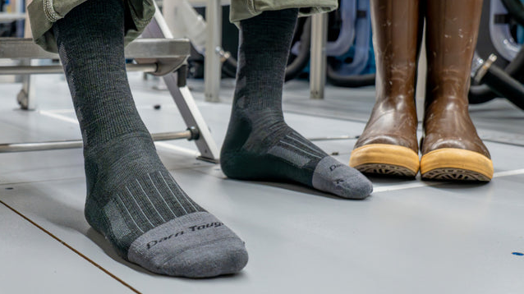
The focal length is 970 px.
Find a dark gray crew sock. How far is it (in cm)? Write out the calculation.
Pixel: (132, 158)
Opposite edges: (68, 13), (191, 277)
Size in the image = √((191 - 68)² + (277 - 13)²) = 291 px
Actual size ≈ 36.2 cm
Depth = focal length · actual size / size in the image = 970 · 36.2 / 291 = 120.7 cm
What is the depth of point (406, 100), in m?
1.578
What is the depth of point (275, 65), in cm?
144.2
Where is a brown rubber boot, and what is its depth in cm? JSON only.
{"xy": [452, 62], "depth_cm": 158.4}
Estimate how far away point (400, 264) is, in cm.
117.0
